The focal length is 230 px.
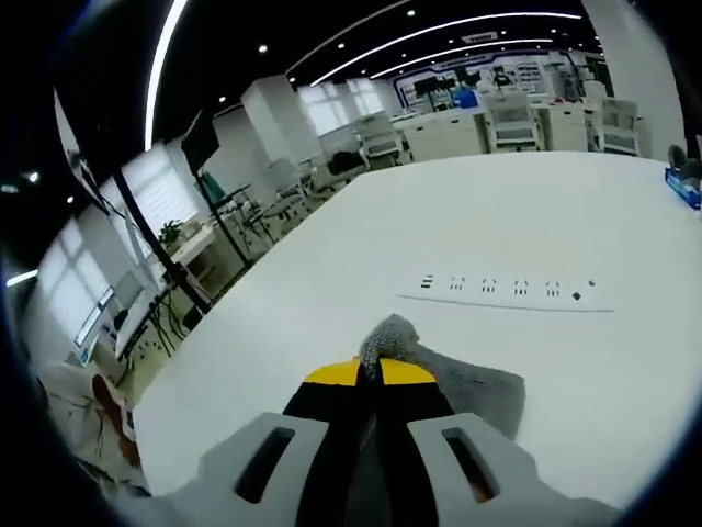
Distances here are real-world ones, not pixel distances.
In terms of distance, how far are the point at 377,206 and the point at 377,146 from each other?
86.64 inches

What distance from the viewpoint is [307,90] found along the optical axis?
434.9 cm

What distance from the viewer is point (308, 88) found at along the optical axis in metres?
4.358

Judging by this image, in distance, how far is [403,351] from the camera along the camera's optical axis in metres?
0.122

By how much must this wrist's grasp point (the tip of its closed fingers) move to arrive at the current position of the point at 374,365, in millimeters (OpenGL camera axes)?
(-6, 0, 17)

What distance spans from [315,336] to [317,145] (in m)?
4.559

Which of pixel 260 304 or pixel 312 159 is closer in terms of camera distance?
pixel 260 304

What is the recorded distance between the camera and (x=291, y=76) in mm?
3782

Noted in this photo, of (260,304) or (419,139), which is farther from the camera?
(419,139)

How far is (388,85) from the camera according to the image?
5567 mm

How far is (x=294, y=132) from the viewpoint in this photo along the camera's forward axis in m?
3.719

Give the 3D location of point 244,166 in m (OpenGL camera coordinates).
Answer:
(-2.373, 1.786, -3.944)

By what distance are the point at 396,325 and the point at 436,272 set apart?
0.209 meters

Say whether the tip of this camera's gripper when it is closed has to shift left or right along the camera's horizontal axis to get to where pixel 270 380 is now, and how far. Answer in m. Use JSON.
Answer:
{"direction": "left", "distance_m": 0.136}

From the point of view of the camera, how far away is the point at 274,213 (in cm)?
272.1

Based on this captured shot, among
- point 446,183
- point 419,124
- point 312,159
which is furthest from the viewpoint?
point 312,159

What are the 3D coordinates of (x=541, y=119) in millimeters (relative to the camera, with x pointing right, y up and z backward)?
(1738, 1342, -1469)

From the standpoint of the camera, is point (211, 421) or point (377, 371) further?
point (211, 421)

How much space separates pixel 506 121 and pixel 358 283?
2.325m

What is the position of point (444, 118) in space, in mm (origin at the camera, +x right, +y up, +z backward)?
(828, 1410, -1973)

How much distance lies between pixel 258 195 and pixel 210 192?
2772 millimetres

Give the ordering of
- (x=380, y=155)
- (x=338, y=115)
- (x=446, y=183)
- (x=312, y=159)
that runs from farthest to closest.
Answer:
(x=338, y=115) → (x=312, y=159) → (x=380, y=155) → (x=446, y=183)

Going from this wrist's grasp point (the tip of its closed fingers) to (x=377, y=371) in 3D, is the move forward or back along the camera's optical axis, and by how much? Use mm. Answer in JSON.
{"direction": "back", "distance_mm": 24}

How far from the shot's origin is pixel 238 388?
10.40 inches

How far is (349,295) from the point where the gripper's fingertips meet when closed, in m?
0.226

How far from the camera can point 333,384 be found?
83 millimetres

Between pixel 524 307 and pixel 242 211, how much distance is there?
2191mm
